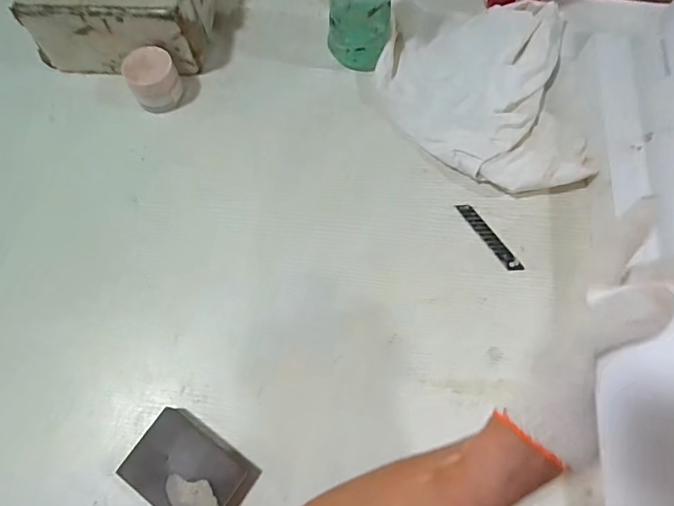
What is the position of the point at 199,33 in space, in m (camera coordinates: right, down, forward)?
(-0.182, -0.288, 0.572)

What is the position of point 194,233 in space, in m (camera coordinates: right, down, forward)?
(-0.166, -0.023, 0.505)

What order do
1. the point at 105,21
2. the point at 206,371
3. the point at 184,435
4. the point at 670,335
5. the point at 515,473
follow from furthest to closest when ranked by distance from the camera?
1. the point at 105,21
2. the point at 206,371
3. the point at 184,435
4. the point at 515,473
5. the point at 670,335

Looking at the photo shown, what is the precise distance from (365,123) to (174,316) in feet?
1.094

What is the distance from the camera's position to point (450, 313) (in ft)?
1.567

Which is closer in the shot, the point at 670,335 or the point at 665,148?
the point at 670,335

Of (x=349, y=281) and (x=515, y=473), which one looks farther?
(x=349, y=281)

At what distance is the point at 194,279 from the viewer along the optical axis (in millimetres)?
488

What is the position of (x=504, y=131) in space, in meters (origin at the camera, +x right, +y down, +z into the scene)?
(0.199, -0.145, 0.532)

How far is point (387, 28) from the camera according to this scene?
1.890 feet

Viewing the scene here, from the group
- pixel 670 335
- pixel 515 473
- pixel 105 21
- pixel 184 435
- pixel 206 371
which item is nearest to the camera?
pixel 670 335

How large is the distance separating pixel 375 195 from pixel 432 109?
0.135 metres

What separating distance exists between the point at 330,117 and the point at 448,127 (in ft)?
0.497

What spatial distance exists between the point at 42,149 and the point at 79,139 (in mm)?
47

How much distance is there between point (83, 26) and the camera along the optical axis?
1.738 ft

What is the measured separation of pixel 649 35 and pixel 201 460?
2.335 ft

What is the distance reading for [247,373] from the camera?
461mm

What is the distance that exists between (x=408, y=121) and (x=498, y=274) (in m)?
0.220

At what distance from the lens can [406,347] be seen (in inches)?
18.22

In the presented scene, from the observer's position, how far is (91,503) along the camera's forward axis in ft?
1.361

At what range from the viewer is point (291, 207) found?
1.755 ft

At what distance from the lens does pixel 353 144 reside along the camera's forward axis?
56.6cm

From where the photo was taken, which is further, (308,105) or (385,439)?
(308,105)
